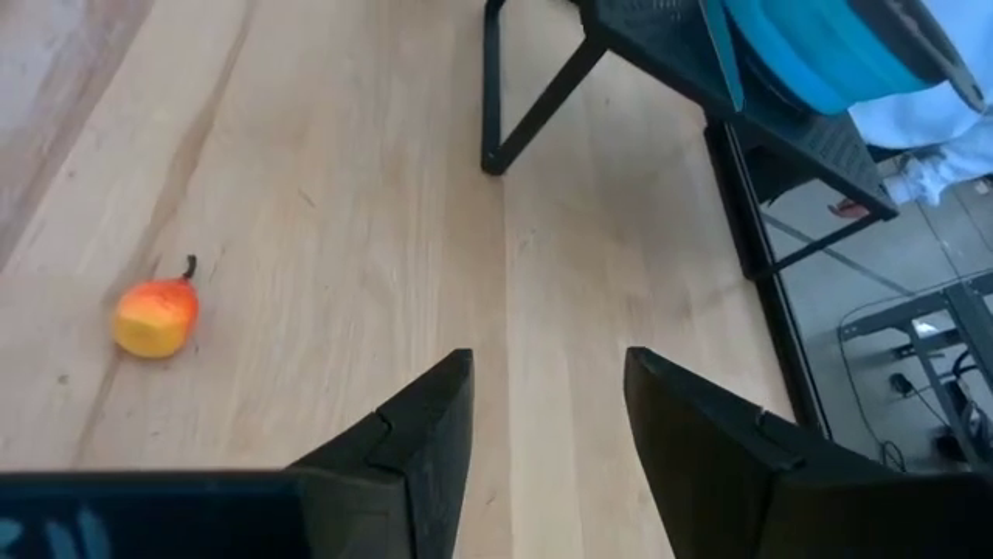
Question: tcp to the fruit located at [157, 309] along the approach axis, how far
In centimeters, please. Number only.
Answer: 8.5

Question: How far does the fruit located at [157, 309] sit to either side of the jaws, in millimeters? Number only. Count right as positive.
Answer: -146

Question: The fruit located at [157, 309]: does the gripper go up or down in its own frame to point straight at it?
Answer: down

